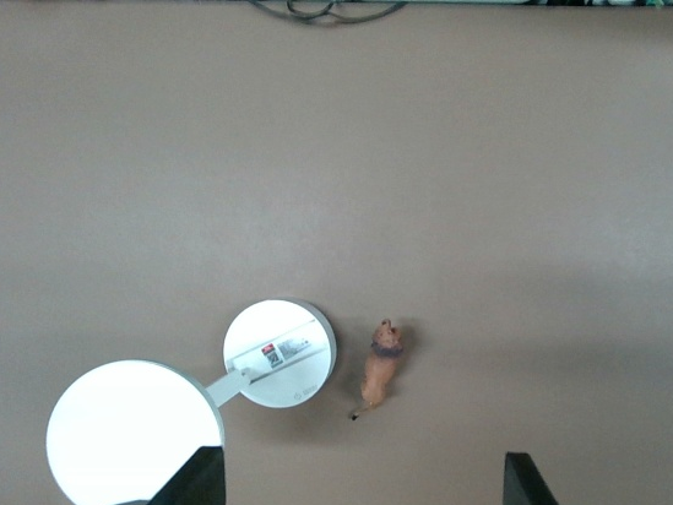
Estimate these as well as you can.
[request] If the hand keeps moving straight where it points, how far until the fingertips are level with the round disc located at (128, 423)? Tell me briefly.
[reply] Approximately 160 millimeters.
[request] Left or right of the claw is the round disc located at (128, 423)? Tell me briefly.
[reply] Going by the photo, left.
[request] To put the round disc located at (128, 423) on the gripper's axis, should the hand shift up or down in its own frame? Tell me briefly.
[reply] Move down.
